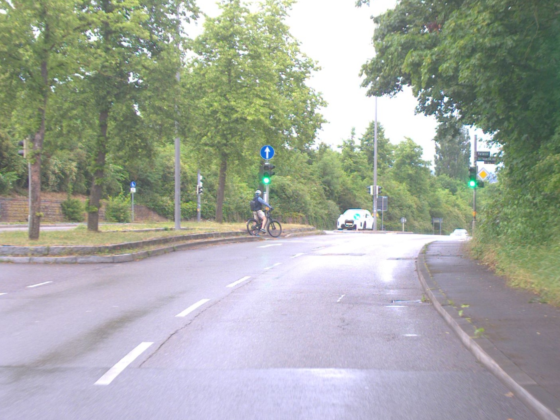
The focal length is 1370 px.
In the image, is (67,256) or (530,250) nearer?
(530,250)

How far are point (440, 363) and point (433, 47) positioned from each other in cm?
1424

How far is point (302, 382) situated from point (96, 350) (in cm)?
304

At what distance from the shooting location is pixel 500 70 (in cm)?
2636

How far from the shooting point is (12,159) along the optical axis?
73016 millimetres

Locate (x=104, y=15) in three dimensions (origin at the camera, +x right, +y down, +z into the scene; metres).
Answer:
(-4.93, -5.42, 38.50)

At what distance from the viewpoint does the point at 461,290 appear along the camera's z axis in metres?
20.6

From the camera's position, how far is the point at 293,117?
58.5 meters

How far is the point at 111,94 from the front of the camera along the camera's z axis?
3837 cm

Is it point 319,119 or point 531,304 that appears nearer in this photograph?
point 531,304

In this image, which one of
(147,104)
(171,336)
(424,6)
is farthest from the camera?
(147,104)

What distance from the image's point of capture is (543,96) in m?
27.3

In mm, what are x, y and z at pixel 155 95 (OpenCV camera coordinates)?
(-3405, -3110, 37467)

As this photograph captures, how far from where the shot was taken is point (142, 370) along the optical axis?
1205 cm

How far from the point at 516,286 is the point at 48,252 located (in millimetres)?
12230

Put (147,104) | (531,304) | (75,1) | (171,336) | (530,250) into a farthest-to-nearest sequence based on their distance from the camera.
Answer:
(147,104)
(75,1)
(530,250)
(531,304)
(171,336)

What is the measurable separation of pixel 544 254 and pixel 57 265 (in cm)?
1146

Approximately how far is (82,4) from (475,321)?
21.0 meters

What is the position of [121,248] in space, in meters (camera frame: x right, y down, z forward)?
(-3.60, 0.86, 31.14)

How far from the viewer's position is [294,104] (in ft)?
195

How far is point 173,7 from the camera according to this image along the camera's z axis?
38.3m

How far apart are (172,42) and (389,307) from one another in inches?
777

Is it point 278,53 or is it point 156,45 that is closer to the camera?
point 156,45
